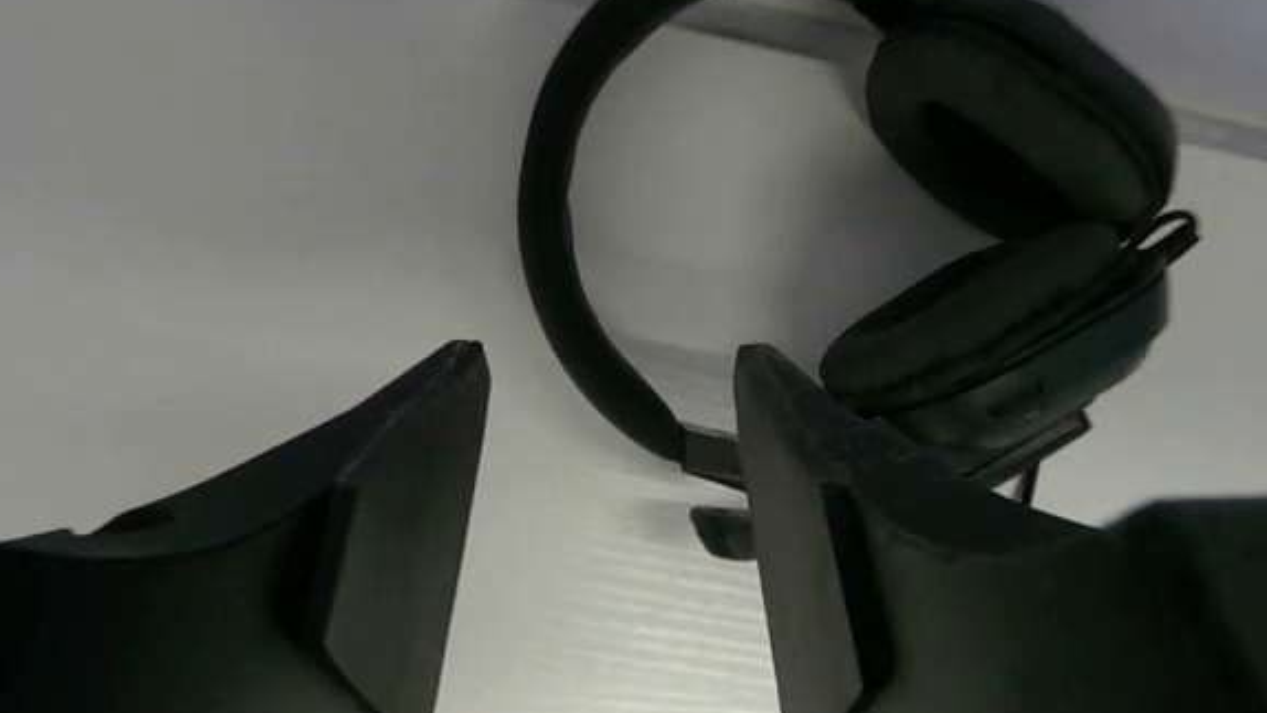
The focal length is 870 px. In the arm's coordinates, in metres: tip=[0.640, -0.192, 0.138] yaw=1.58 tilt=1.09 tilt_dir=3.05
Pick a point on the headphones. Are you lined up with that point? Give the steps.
Headphones: at (1020, 131)
Spot straight below the gripper: (554, 389)
Gap right in the picture ≈ 0.114 m
Gap up in the picture ≈ 0.062 m
Picture right, in the arm's axes = (cos(yaw), sin(yaw)) = (cos(1.58), sin(1.58)) = (-0.009, 1.000)
Picture up, in the arm's axes = (-sin(yaw), cos(yaw)) = (-1.000, -0.009)
Move = gap right × picture right + gap up × picture up = 0.114 × (-0.009, 1.000) + 0.062 × (-1.000, -0.009) = (-0.063, 0.113) m
Goal = tip + move = (0.640, -0.192) + (-0.063, 0.113) = (0.577, -0.079) m
Distance to move = √((-0.063)² + 0.113²) = 0.129 m
Lined up (within 0.02 m)? 0.129 ≥ 0.02, so no
